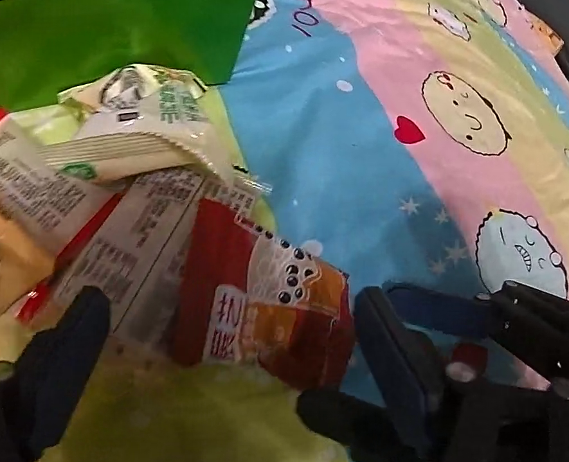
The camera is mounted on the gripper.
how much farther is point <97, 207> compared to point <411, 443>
76 mm
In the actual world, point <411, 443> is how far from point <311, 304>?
80 mm
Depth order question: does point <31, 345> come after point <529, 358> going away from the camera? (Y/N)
N
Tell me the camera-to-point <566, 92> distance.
517 mm
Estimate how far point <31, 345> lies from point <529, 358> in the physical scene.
180 mm
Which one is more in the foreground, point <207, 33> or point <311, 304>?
point <311, 304>
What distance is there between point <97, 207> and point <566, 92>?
707 mm
